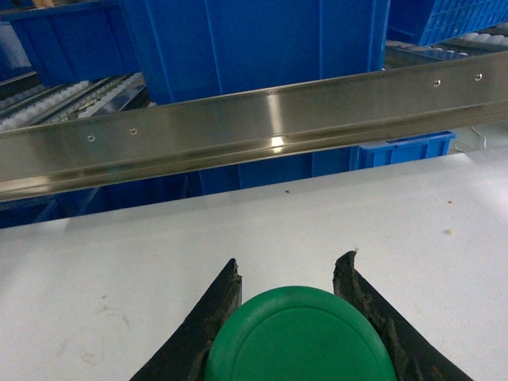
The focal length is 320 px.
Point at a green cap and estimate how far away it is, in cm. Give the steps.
Pixel: (294, 333)
Endpoints: (218, 333), (376, 333)
Apparent span = 376 - 218 = 158 px
True span ≈ 3.4 cm
Depth = focal length × true span / apparent span = 320 × 3.4 / 158 = 6.9 cm
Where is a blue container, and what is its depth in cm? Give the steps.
Pixel: (209, 48)
Endpoints: (136, 51), (383, 51)
Apparent span = 383 - 136 = 247 px
True span ≈ 31.7 cm
Depth = focal length × true span / apparent span = 320 × 31.7 / 247 = 41.1 cm
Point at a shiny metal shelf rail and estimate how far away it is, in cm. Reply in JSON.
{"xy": [151, 142], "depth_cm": 42.6}
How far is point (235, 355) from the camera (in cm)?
6.8
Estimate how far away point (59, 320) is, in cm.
38.6
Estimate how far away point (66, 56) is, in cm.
81.5
